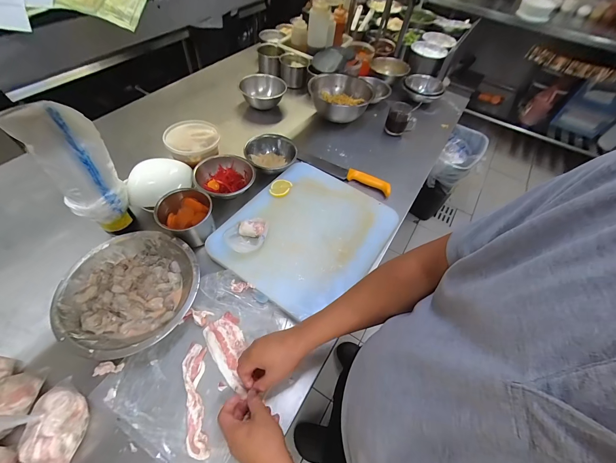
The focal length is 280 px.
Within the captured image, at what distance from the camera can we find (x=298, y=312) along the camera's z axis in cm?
56.4

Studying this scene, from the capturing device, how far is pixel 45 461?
397 mm

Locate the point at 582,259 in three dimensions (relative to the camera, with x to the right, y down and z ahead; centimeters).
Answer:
(19.9, 2.0, 20.1)

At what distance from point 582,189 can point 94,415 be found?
0.722 meters

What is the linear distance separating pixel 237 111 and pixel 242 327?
0.810m

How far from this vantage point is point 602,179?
22.1cm

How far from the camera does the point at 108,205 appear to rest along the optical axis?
0.574 meters

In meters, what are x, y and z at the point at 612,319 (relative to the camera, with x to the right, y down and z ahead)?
(0.185, 0.053, 0.168)

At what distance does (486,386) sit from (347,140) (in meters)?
0.882

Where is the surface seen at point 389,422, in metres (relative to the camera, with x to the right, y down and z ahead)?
(0.084, 0.197, 0.285)

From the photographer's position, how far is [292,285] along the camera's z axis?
1.946 ft

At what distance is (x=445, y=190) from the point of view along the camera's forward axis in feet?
5.704

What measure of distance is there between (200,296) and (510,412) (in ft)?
1.709

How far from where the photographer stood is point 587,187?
8.96 inches

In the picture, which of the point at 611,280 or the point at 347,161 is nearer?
the point at 611,280

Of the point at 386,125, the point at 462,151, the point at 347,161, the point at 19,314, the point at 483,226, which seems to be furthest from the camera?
the point at 462,151

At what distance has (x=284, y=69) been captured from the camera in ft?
3.663

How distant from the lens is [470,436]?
208 mm

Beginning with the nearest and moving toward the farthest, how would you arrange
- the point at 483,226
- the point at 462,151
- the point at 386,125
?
1. the point at 483,226
2. the point at 386,125
3. the point at 462,151

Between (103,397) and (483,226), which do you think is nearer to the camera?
(483,226)

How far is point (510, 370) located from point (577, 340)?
4.7 cm

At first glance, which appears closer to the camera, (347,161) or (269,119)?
(347,161)

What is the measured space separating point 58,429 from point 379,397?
1.552 feet
